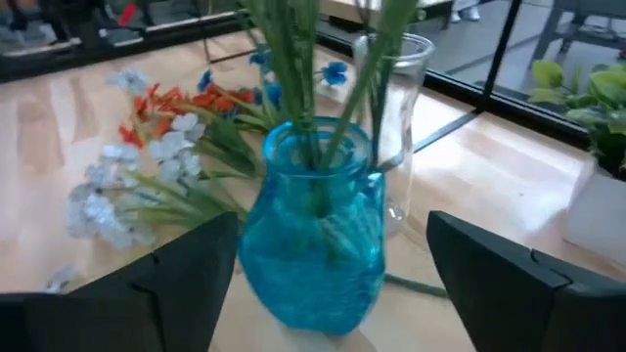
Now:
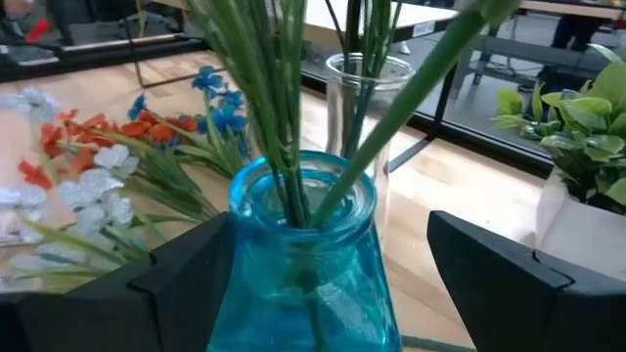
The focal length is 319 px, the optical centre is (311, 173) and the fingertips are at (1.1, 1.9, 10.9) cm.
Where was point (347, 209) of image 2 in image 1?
[347, 158]
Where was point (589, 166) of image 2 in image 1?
[617, 140]
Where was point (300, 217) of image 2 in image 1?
[316, 165]
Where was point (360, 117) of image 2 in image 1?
[383, 91]
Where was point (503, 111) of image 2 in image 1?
[540, 85]
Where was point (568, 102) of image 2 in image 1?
[596, 75]
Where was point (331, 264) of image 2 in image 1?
[334, 197]
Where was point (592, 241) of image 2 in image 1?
[618, 216]
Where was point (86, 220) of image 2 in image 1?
[167, 171]
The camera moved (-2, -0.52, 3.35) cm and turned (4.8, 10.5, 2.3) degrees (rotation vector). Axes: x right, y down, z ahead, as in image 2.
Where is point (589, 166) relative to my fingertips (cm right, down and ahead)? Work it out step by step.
Match in image 1: (617, 140)
Lens distortion: small
With the camera's turn undone = (617, 140) rotated by (-4.8, -10.5, -2.3) degrees = (518, 160)
Parallax in x = 518 − 589 = -71 px
Pixels from centre = 518 − 311 = 207 px
Depth = (focal length × move right − pixels from centre × move ahead) ÷ parallax = (319 × (-2) − 207 × 3.35) ÷ (-71) = (-638 − 693.45) ÷ (-71) = -1331.45 ÷ (-71) = 18.8 cm
Right of the camera ≈ 16.6 cm
Down from the camera ≈ -0.4 cm
From the fingertips = (right, down, depth) − fingertips = (16.6, -0.4, 18.8) − (1.1, 1.9, 10.9) = (15.5, -2.3, 7.9) cm
Would the fingertips close on that exact spot? no
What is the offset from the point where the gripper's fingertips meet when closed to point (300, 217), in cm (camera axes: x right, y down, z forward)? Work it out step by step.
Match in image 1: (316, 165)
Lens distortion: small
With the camera's turn undone = (316, 165) rotated by (-4.8, -10.5, -2.3) degrees = (257, 193)
Parallax in x = 257 − 300 = -43 px
Pixels from centre = 257 − 311 = -54 px
Depth = (focal length × move right − pixels from centre × move ahead) ÷ parallax = (319 × (-2) − (-54) × 3.35) ÷ (-43) = (-638 − (-180.9)) ÷ (-43) = -457.1 ÷ (-43) = 10.6 cm
Right of the camera = (x − centre x) × depth ÷ focal length = (300 − 311) × 10.6 ÷ 319 = -0.4 cm
Down from the camera = (y − centre y) × depth ÷ focal length = (217 − 173) × 10.6 ÷ 319 = 1.5 cm
From the fingertips = (right, down, depth) − fingertips = (-0.4, 1.5, 10.6) − (1.1, 1.9, 10.9) = (-1.5, -0.4, -0.3) cm
Would the fingertips close on that exact spot? yes
